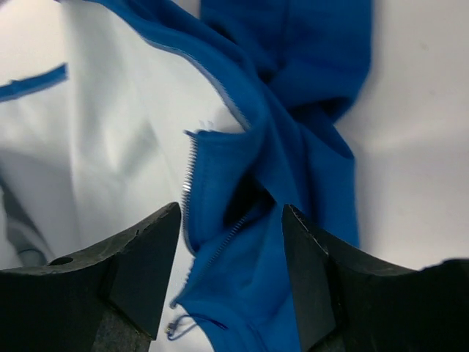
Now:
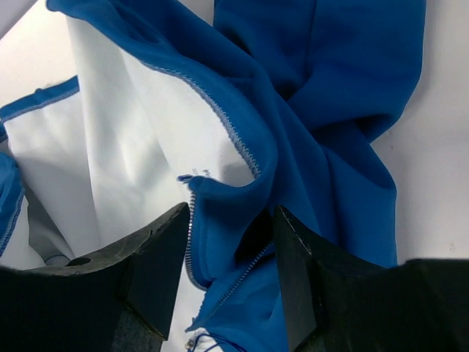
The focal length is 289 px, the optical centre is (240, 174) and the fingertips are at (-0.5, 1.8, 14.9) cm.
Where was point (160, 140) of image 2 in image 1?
[151, 120]
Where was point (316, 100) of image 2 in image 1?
[291, 84]
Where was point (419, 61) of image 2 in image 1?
[369, 57]
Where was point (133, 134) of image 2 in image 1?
[118, 121]
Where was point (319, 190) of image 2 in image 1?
[295, 158]
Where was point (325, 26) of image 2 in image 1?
[296, 26]
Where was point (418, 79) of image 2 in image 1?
[368, 69]
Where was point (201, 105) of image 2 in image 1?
[200, 79]
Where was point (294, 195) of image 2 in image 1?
[277, 164]
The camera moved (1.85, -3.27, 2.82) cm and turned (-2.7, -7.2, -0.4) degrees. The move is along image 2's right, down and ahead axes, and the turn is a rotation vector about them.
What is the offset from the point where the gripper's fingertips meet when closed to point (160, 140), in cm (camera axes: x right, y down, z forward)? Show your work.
Same point in image 1: (151, 120)
Lens distortion: small
Corrected for the turn = (151, 120) rotated by (2.7, 7.2, 0.4) degrees = (189, 107)
Disparity in y = 107 - 140 = -33 px
Pixels from centre = 107 - 174 = -67 px
Depth = (focal length × move down - pixels from centre × move ahead) / disparity = (289 × (-3.27) - (-67) × 2.82) / (-33) = (-945.03 - (-188.94)) / (-33) = -756.09 / (-33) = 22.9 cm
Right of the camera = (x - centre x) × depth / focal length = (160 - 240) × 22.9 / 289 = -6.3 cm
Down from the camera = (y - centre y) × depth / focal length = (140 - 174) × 22.9 / 289 = -2.7 cm
From the fingertips = (right, down, depth) - fingertips = (-6.3, -2.7, 22.9) - (-0.5, 1.8, 14.9) = (-5.8, -4.5, 8.0) cm
Would the fingertips close on that exact spot? no
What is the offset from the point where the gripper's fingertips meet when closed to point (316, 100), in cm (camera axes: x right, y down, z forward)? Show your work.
Same point in image 1: (291, 84)
Lens distortion: small
Corrected for the turn = (291, 84) rotated by (2.7, 7.2, 0.4) degrees = (331, 66)
Disparity in y = 66 - 100 = -34 px
Pixels from centre = 66 - 174 = -108 px
Depth = (focal length × move down - pixels from centre × move ahead) / disparity = (289 × (-3.27) - (-108) × 2.82) / (-34) = (-945.03 - (-304.56)) / (-34) = -640.47 / (-34) = 18.8 cm
Right of the camera = (x - centre x) × depth / focal length = (316 - 240) × 18.8 / 289 = 4.9 cm
Down from the camera = (y - centre y) × depth / focal length = (100 - 174) × 18.8 / 289 = -4.8 cm
From the fingertips = (right, down, depth) - fingertips = (4.9, -4.8, 18.8) - (-0.5, 1.8, 14.9) = (5.4, -6.6, 3.9) cm
Would the fingertips close on that exact spot? no
